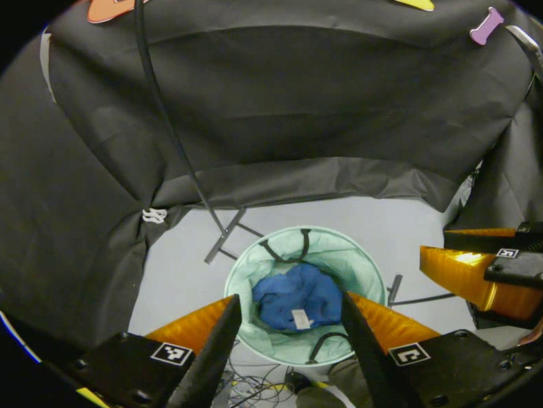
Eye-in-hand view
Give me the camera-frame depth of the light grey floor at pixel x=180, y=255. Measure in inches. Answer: 36.4 inches.
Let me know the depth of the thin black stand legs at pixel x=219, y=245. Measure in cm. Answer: 94.2 centimeters.
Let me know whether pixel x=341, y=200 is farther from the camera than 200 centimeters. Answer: No.
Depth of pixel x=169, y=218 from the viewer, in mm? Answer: 993 millimeters.
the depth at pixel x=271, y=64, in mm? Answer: 445 millimeters.
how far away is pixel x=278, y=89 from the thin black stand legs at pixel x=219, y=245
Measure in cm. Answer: 73.5 centimeters.
